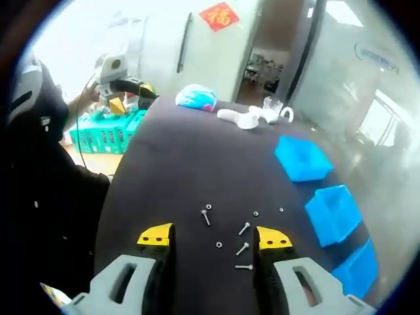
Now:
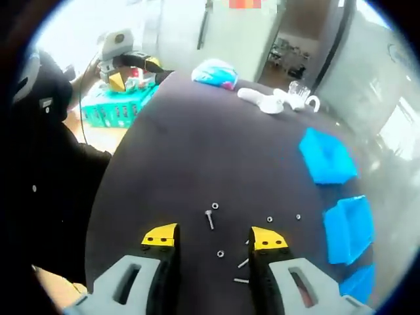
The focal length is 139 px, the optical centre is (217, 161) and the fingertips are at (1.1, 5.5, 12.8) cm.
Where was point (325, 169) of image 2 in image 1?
[302, 169]
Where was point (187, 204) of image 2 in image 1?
[184, 206]
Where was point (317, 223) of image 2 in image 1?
[301, 214]
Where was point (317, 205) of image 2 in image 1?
[297, 199]
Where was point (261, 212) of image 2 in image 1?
[248, 208]
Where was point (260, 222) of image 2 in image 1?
[248, 216]
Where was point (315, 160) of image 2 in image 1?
[291, 162]
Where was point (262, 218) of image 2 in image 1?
[249, 213]
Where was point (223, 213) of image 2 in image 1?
[216, 212]
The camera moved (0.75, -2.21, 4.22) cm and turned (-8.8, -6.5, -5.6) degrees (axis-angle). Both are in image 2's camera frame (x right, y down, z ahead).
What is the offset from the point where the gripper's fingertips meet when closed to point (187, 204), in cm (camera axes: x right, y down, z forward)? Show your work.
In image 1: (184, 206)
Lens distortion: small
Corrected for the turn = (184, 206) rotated by (8.8, 6.5, 5.6) degrees = (198, 180)
Shift in y = 180 - 204 = -24 px
Pixels from centre = 180 - 161 = 19 px
Depth = (focal length * move down - pixels from centre * move ahead) / shift = (139 * (-2.21) - 19 * 4.22) / (-24) = (-307.19 - 80.18) / (-24) = -387.37 / (-24) = 16.1 cm
Right of the camera ≈ -3.7 cm
Down from the camera ≈ 5.2 cm
Offset = (right, down, depth) - fingertips = (-3.7, 5.2, 16.1) - (1.1, 5.5, 12.8) = (-4.8, -0.3, 3.3) cm
Between the fingers? no
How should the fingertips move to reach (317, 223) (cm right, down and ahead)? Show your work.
In image 1: (301, 214)
Lens distortion: too large to triangulate
Depth ≈ 18.1 cm
Right of the camera ≈ 17.8 cm
Down from the camera ≈ 11.0 cm
Offset = (right, down, depth) - fingertips = (17.8, 11.0, 18.1) - (1.1, 5.5, 12.8) = (16.7, 5.5, 5.3) cm
Between the fingers? no
